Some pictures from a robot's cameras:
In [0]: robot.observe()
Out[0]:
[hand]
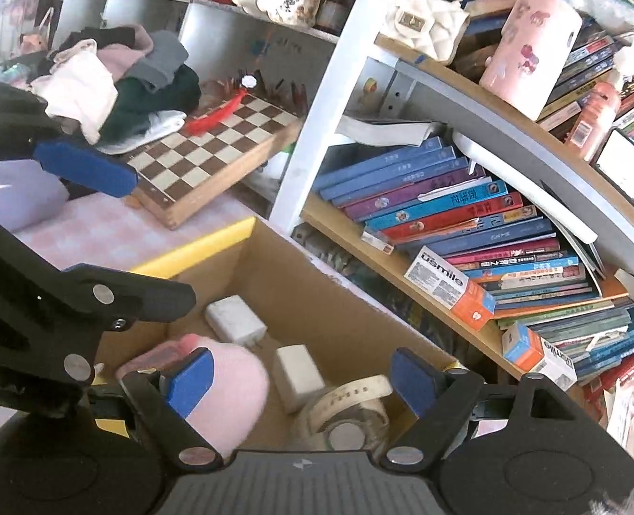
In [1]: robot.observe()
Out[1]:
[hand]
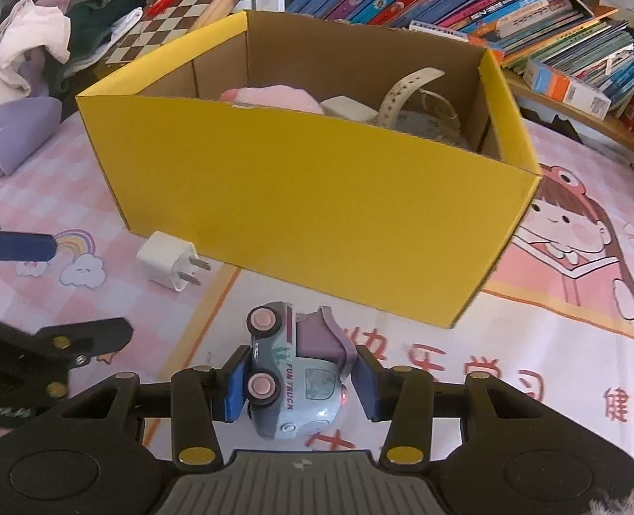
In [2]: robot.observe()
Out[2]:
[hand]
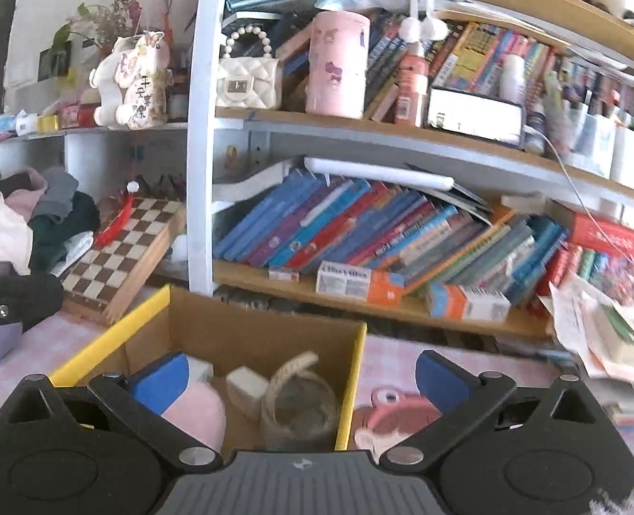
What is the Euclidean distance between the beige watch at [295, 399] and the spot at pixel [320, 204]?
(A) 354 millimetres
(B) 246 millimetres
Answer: (A)
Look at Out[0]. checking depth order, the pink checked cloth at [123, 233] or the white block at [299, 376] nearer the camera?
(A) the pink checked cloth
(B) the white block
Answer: (B)
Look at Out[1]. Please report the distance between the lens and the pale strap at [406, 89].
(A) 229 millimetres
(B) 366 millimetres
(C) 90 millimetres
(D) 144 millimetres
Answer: (A)
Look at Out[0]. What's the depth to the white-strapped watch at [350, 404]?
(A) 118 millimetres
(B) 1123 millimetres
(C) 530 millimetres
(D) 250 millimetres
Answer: (D)
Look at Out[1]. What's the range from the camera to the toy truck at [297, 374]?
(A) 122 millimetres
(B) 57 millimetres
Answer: (A)
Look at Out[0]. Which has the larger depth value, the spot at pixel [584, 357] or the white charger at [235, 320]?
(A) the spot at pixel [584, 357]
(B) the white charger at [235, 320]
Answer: (A)
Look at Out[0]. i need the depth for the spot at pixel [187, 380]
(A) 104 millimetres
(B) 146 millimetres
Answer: (A)
